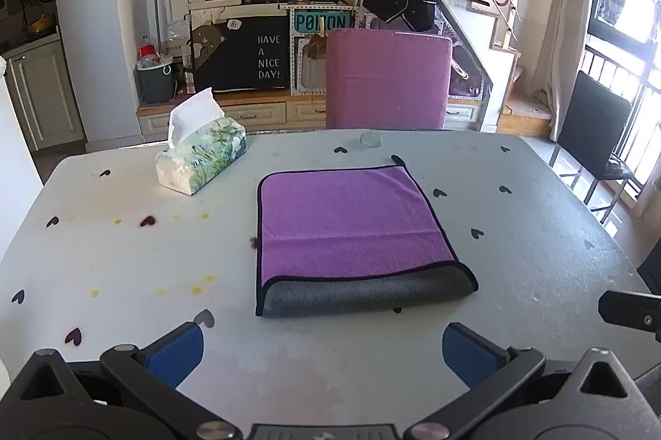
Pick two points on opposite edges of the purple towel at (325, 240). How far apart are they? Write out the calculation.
True size ≈ 29.9 cm
Edges: (258, 245), (443, 233)
Size in the image = √((443 − 258)² + (245 − 233)²) = 185 px
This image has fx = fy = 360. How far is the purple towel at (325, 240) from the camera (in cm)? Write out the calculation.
Distance from the camera = focal length × true size ÷ size in the image = 360 × 29.9 ÷ 185 = 58.2 cm
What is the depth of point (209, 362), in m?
0.402
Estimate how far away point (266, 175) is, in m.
0.681
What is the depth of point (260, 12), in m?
1.842
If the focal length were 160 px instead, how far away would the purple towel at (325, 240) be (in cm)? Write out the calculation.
Distance from the camera = focal length × true size ÷ size in the image = 160 × 29.9 ÷ 185 = 25.9 cm
